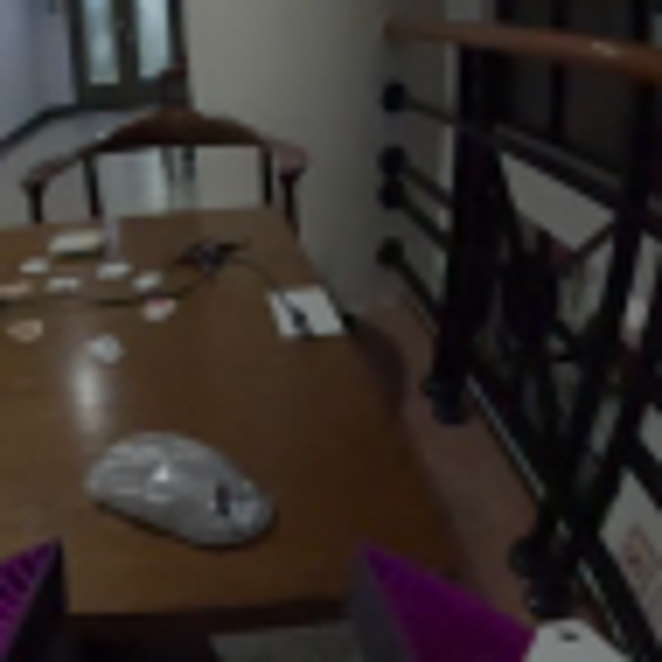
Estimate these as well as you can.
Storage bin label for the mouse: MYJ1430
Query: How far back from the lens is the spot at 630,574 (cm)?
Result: 84.2 centimeters.
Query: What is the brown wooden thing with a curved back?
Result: It is a chair.
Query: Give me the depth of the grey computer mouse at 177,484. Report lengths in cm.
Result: 36.0 centimeters.
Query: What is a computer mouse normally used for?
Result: It is used to move the pointer and click on things on a computer.
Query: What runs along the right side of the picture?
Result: It is a dark metal railing with a wooden handrail.
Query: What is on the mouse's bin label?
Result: MYJ1430
